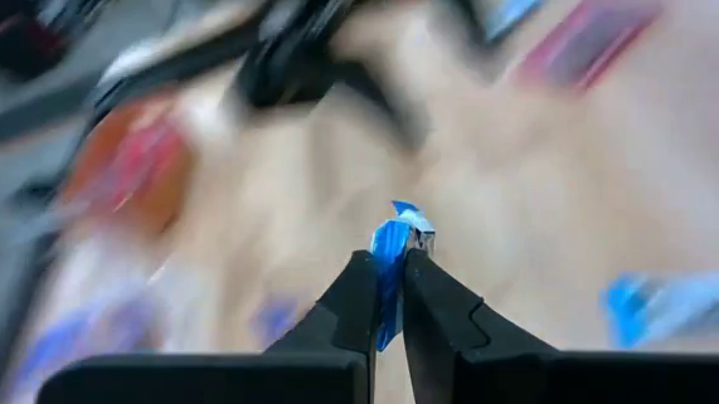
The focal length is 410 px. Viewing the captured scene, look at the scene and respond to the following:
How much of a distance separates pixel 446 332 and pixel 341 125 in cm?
35.3

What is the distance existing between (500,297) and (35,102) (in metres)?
3.81

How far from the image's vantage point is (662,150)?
27.8 cm

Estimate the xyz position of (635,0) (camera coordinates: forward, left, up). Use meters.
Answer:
(0.363, -0.245, 0.179)

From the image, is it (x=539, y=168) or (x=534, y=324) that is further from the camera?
(x=539, y=168)

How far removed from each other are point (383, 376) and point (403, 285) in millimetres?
190

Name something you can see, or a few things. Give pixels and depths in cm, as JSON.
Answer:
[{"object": "small blue-wrapped candy", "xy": [393, 251], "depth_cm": 10.1}]

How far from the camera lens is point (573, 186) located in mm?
285

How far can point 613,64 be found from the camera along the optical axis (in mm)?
331

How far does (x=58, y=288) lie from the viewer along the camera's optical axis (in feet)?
1.35

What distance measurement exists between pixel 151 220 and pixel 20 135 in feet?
10.68

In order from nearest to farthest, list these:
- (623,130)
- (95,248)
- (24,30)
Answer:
(623,130) → (95,248) → (24,30)

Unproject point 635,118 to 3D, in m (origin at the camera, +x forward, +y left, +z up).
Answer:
(0.298, -0.200, 0.060)

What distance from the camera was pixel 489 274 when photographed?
0.27 metres

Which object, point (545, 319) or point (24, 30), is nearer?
point (545, 319)

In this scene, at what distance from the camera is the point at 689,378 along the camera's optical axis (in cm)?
3.6

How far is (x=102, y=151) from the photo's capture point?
0.44 meters

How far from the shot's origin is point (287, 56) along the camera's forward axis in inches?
7.88
